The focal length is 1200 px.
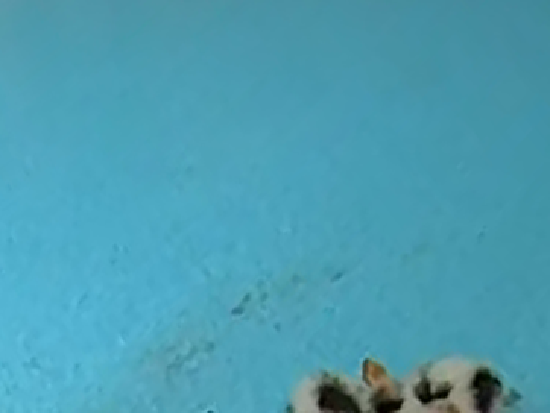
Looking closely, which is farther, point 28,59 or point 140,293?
point 28,59

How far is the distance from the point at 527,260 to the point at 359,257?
8.6cm

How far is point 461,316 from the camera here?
1.969 ft

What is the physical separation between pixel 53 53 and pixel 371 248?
15.40 inches

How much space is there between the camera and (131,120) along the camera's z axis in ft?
2.624

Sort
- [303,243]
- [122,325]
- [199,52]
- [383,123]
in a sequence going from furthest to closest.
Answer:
[199,52]
[383,123]
[303,243]
[122,325]

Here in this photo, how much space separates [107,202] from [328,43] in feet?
0.959

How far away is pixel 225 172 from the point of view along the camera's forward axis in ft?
2.401

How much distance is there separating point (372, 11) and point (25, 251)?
43.4cm

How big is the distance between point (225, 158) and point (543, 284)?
0.217 meters

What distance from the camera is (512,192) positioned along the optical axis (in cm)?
70.1

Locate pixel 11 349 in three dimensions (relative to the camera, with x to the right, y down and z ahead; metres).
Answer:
(-0.130, 0.071, 0.586)

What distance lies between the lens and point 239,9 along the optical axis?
97.9 cm

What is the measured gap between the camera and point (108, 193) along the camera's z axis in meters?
0.712

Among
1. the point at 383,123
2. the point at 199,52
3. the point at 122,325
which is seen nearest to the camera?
the point at 122,325

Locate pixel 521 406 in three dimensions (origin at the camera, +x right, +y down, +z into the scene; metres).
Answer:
(0.106, 0.087, 0.538)

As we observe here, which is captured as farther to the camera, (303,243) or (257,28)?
(257,28)

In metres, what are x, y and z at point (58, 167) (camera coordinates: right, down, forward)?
(-0.136, -0.025, 0.746)

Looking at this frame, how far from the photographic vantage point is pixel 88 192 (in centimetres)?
71.5

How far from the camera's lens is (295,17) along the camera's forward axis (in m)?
0.967

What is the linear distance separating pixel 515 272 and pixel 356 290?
0.267 feet

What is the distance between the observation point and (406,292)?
2.031 feet
